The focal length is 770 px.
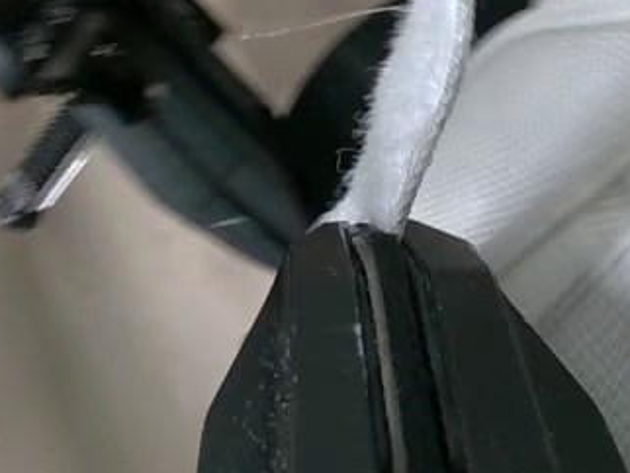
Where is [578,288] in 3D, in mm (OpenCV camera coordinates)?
(32, 6, 92)

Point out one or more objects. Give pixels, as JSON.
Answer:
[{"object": "white strap", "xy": [435, 28]}]

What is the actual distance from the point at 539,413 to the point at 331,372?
1.7cm

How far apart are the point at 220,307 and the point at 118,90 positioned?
0.063 metres

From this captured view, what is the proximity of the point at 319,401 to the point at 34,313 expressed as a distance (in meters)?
0.217

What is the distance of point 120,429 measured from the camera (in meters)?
0.217

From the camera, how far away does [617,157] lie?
0.100 meters

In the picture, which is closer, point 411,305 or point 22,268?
point 411,305

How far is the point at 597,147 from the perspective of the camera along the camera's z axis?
104 millimetres

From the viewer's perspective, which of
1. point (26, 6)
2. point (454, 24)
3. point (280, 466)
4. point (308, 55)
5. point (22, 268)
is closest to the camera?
point (280, 466)

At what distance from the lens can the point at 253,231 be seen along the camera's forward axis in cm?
15.4

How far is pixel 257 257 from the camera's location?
155 mm

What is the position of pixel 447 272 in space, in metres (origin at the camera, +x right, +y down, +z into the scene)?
(0.013, 0.004, 0.077)

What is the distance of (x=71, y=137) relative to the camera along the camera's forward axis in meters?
0.197

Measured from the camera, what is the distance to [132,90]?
0.548 feet

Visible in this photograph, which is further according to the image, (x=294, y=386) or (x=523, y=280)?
(x=523, y=280)

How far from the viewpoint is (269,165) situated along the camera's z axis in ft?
0.516

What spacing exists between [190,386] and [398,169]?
129 millimetres
